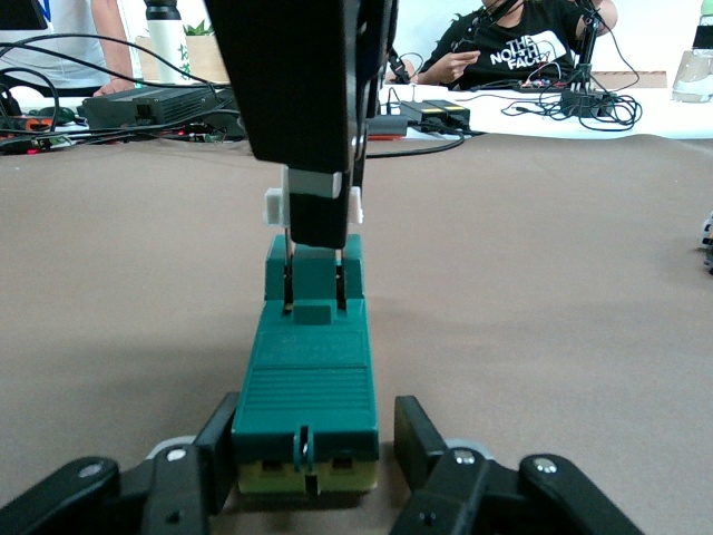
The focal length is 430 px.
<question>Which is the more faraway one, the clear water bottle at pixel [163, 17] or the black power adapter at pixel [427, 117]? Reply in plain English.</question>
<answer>Farther: the clear water bottle</answer>
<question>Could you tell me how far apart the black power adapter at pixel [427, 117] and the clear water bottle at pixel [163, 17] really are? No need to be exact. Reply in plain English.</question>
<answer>roughly 54 centimetres</answer>
